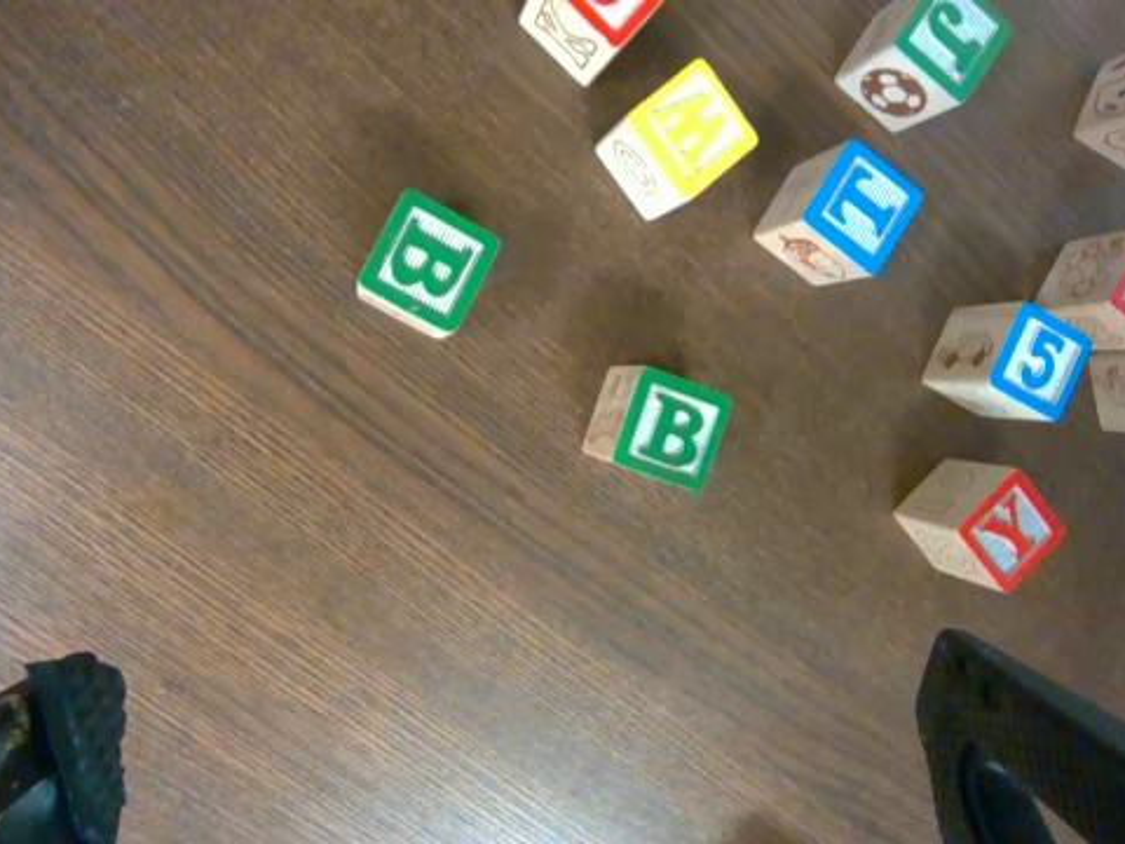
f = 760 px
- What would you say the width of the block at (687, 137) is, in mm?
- Approx. 39 millimetres.
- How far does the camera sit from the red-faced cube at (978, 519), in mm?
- Approx. 241 millimetres.
